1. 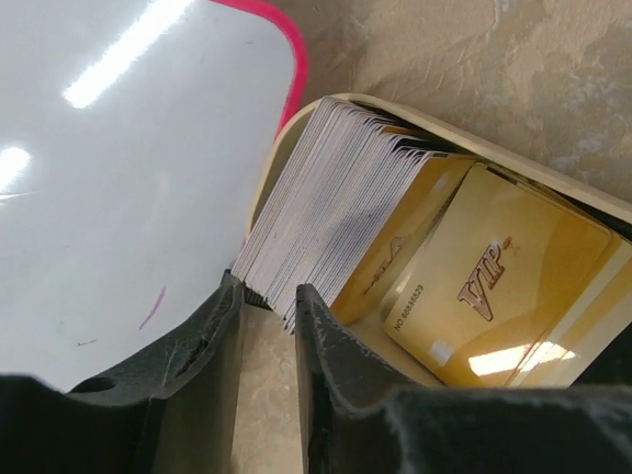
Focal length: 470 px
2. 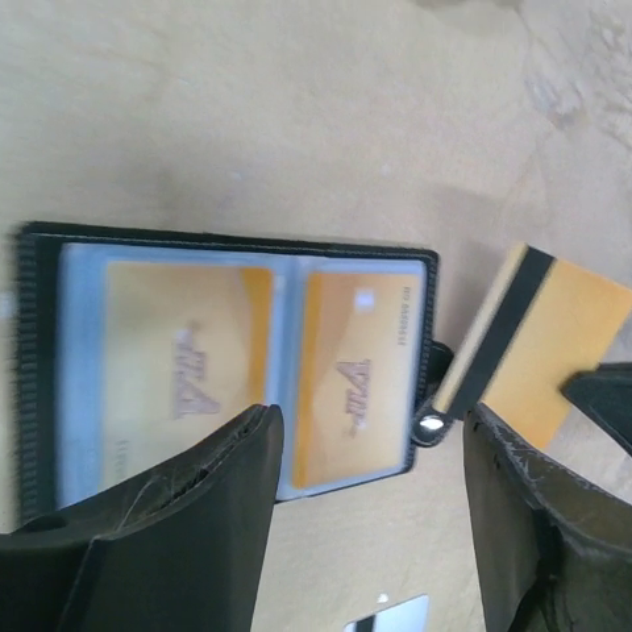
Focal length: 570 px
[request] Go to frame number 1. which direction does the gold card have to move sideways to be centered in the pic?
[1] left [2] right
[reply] 1
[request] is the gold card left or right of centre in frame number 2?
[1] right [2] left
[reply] 2
